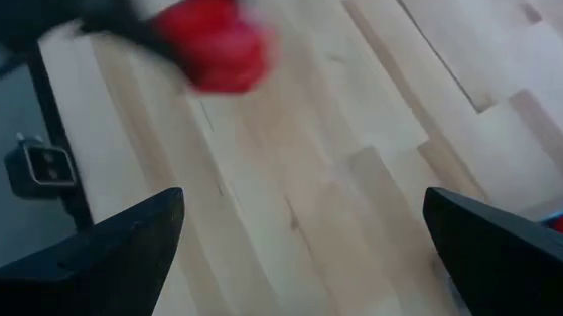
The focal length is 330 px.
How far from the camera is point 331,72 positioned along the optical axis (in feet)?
0.997

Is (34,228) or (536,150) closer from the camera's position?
(536,150)

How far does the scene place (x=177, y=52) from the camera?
0.205 meters

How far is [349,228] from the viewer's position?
27.9 centimetres

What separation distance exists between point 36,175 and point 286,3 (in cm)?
28.6

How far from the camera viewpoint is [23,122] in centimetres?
37.3

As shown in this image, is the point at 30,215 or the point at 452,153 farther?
the point at 30,215

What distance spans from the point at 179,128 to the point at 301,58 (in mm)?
139

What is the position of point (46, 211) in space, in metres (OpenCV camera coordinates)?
(-0.250, 0.057, 0.347)

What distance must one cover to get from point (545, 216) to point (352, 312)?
0.168 meters

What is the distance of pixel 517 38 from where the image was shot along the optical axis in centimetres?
27.3

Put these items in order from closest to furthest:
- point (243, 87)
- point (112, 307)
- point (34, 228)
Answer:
point (112, 307), point (243, 87), point (34, 228)

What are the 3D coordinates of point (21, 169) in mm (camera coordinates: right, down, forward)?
(-234, 10, 294)

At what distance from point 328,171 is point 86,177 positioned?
253 millimetres

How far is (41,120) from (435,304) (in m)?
0.437

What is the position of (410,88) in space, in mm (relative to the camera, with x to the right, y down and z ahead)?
(113, -62, 286)

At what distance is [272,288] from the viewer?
285mm

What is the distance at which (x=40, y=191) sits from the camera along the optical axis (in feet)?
0.974

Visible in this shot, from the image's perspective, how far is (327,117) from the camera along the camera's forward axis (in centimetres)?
29.8

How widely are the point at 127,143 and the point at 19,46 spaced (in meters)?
0.204

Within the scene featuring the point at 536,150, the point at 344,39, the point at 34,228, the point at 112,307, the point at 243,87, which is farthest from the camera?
the point at 34,228

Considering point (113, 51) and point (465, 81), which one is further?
point (113, 51)

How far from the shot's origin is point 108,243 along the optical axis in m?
0.070
